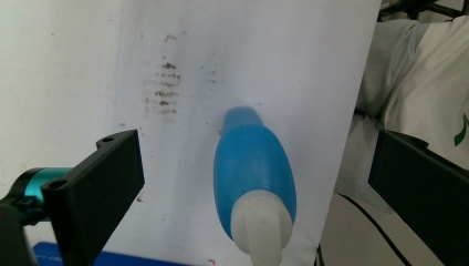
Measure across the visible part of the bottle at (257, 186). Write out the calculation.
Physical size ~ 5.1 cm
Endpoints: (214, 186), (294, 186)
Size in the image = 294 - 214 = 80 px
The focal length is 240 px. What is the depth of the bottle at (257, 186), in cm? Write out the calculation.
Distance = focal length * physical size / size in the image = 240 * 5.1 / 80 = 15.3 cm
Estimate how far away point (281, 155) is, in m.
0.153
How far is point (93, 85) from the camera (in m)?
0.294
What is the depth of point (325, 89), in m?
0.302
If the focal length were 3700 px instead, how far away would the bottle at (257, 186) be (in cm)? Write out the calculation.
Distance = focal length * physical size / size in the image = 3700 * 5.1 / 80 = 235.9 cm
